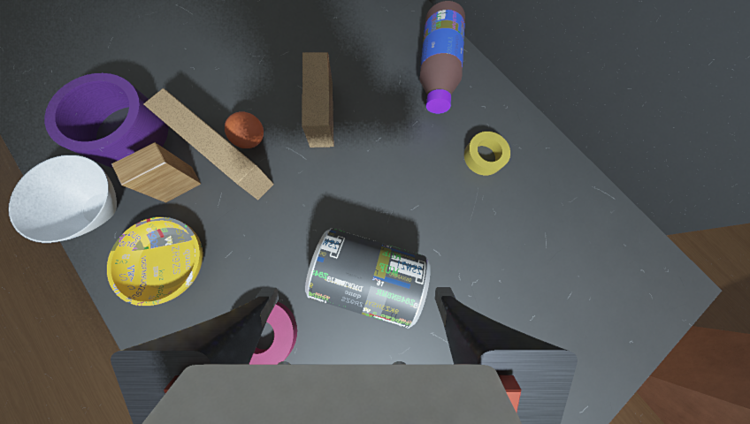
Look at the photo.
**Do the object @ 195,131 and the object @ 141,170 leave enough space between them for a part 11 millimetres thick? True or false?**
true

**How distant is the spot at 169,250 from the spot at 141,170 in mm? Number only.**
94

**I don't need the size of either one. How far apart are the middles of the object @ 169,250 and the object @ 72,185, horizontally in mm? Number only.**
107

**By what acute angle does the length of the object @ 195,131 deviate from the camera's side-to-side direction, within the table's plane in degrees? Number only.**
39

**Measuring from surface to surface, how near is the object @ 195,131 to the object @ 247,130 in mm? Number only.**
5

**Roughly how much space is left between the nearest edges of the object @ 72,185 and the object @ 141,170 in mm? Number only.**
19

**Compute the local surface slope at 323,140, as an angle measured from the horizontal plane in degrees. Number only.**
90

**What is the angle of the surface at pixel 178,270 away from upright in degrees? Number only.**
90

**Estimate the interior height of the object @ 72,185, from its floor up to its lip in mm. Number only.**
44

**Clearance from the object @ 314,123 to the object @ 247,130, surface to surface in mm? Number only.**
54

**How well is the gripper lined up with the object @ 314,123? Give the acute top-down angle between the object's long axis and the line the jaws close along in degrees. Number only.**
87

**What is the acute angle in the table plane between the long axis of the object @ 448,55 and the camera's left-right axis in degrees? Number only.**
83

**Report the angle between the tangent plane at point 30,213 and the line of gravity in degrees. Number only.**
28

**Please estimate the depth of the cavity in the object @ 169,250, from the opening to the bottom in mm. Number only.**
20

